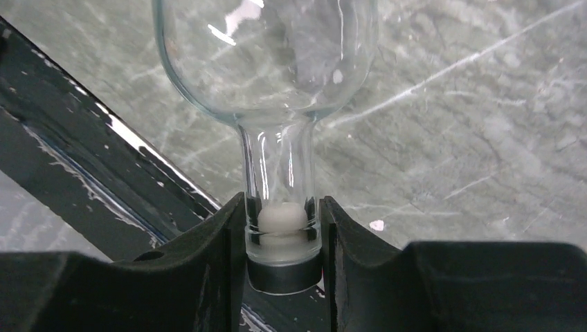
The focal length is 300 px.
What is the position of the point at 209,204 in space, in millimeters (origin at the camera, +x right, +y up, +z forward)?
(-72, -32, 242)

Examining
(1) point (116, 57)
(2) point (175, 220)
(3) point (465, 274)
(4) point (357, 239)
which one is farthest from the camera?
(2) point (175, 220)

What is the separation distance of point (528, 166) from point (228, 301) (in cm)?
19.8

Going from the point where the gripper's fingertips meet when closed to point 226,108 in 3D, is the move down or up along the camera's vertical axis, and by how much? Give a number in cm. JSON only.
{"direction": "up", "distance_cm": 4.6}

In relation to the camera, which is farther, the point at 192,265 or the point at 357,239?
the point at 357,239

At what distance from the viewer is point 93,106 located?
238 mm

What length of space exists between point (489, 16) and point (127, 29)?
24.0 centimetres

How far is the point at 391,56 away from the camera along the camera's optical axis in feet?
0.62

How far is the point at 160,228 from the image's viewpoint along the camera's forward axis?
256 millimetres

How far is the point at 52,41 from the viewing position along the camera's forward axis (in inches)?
9.06

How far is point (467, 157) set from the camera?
7.70 inches

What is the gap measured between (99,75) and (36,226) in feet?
0.55

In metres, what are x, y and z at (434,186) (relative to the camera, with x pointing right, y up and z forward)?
(0.093, -0.015, 0.205)

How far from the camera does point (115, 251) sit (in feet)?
0.88

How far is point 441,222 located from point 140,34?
25.4cm

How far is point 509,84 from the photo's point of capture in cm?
18.0

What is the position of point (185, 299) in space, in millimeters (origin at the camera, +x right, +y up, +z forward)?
(-23, -27, 61)

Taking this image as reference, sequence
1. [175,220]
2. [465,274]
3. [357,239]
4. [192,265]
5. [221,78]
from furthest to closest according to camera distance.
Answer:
[175,220] > [221,78] > [357,239] > [192,265] > [465,274]

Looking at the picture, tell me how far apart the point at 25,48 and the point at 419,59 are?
0.30 metres

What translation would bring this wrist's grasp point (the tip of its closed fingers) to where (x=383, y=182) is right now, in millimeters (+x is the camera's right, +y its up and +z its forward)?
(65, 6, 62)

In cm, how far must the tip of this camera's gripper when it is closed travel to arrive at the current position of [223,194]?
10.4

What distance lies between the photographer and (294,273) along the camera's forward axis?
0.11 meters

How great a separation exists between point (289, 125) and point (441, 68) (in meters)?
0.11

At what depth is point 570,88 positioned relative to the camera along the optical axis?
0.17 meters

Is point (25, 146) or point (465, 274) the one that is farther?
point (25, 146)

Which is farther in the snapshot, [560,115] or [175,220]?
[175,220]

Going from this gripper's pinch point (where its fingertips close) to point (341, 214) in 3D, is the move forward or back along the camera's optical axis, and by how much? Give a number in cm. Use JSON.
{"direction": "back", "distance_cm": 3.7}
